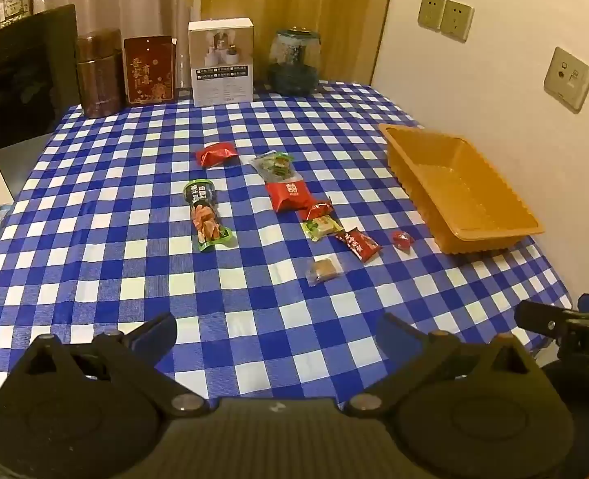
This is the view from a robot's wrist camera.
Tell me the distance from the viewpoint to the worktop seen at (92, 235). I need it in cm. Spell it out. Thirty-three centimetres
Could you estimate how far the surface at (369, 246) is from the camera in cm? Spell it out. Thirty-six centimetres
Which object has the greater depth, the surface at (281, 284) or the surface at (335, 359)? The surface at (281, 284)
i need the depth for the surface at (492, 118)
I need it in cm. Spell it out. Forty-eight centimetres
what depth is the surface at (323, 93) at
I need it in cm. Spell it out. Seventy-three centimetres
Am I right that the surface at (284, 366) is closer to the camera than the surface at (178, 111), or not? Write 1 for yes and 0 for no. 1
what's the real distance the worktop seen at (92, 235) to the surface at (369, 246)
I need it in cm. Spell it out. Thirty-five centimetres
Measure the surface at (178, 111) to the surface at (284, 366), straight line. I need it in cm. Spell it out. Fifty-six centimetres
